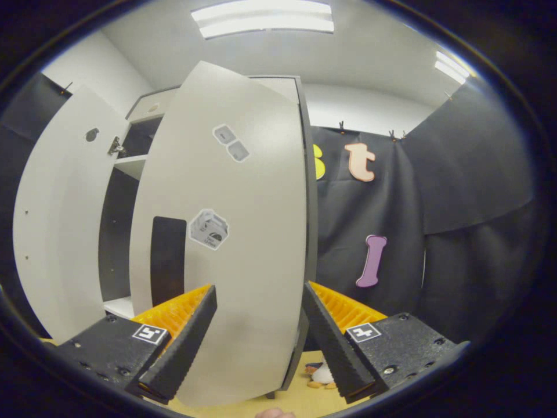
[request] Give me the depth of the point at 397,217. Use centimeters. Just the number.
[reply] 83.3
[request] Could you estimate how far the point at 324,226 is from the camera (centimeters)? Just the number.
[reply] 84.2
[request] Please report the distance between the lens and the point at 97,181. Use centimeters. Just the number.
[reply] 27.5
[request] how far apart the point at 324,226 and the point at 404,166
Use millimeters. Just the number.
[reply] 667
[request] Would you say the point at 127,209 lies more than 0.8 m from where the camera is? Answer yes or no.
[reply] No.
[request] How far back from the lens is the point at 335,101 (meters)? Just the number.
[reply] 1.095
